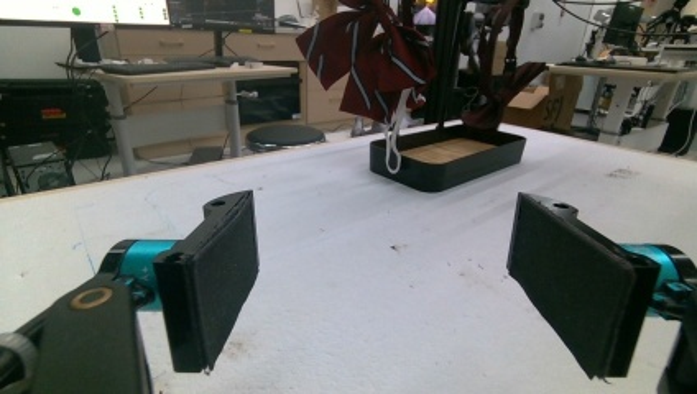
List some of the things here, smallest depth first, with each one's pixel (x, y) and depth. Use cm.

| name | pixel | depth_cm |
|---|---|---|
| dark red striped bow | [382, 56] | 33.4 |
| black computer tower | [38, 166] | 127.9 |
| computer keyboard | [160, 68] | 131.1 |
| black round stool | [267, 138] | 135.7 |
| computer keyboard | [219, 61] | 169.2 |
| wooden drawer cabinet | [132, 43] | 207.4 |
| cardboard box | [526, 109] | 208.3 |
| wooden drawer cabinet | [140, 99] | 217.2 |
| cardboard box | [564, 89] | 220.0 |
| wooden drawer cabinet | [258, 46] | 257.1 |
| wooden drawer cabinet | [323, 105] | 314.5 |

